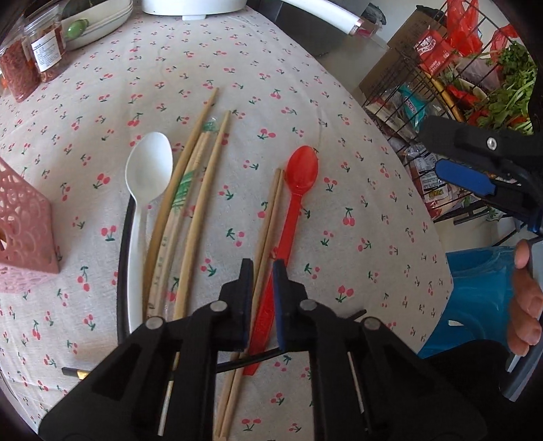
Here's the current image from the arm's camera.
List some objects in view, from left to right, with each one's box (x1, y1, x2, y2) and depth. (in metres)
1. white plastic spoon: [125, 132, 173, 333], 0.136 m
2. wooden chopstick: [147, 132, 211, 317], 0.124 m
3. wooden chopstick: [174, 111, 231, 320], 0.135 m
4. red plastic spoon: [244, 146, 318, 375], 0.167 m

